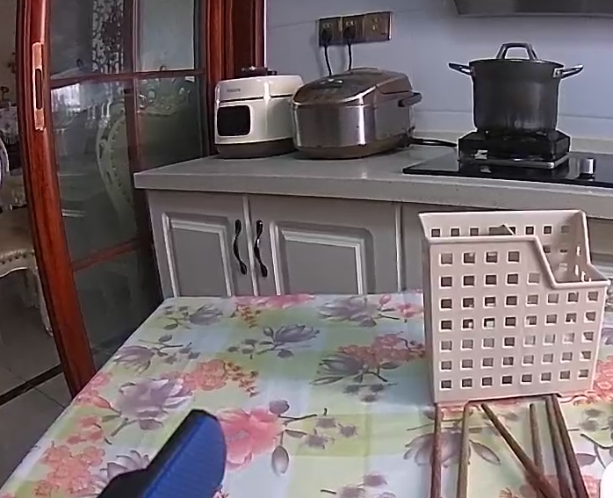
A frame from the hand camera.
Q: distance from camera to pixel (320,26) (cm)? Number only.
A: 164.6
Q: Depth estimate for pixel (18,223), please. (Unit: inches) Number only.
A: 109.6
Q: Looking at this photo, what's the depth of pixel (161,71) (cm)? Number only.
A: 163.4
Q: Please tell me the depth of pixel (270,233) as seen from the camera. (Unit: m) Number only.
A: 1.207
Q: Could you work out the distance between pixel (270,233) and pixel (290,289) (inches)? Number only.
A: 5.2
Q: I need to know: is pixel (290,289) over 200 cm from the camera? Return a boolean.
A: false
